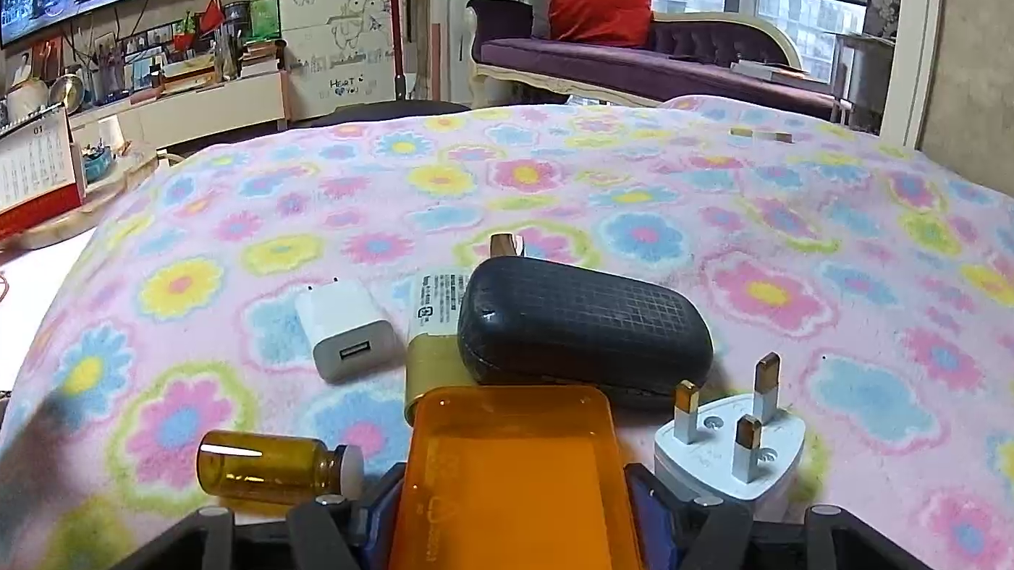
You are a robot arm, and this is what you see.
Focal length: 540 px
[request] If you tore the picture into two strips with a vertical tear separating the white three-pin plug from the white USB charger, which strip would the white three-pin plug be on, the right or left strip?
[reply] right
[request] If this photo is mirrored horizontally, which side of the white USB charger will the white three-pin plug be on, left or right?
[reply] left
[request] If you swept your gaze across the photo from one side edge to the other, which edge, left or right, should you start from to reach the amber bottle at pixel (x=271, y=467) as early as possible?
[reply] left
